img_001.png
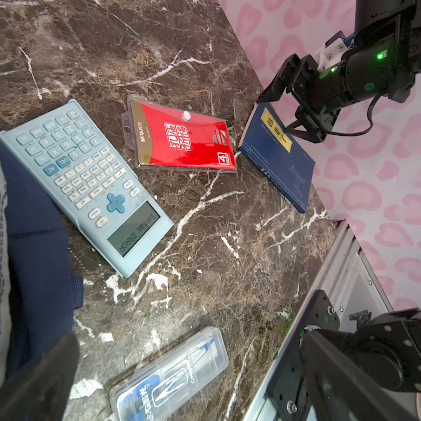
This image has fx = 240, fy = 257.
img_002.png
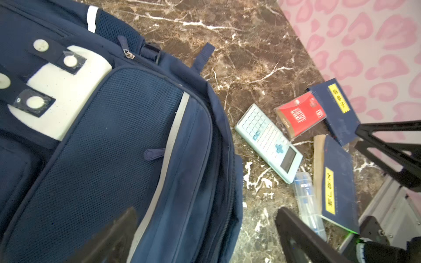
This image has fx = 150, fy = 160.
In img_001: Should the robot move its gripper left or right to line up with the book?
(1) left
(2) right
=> 2
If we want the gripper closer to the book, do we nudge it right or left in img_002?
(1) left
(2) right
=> 2
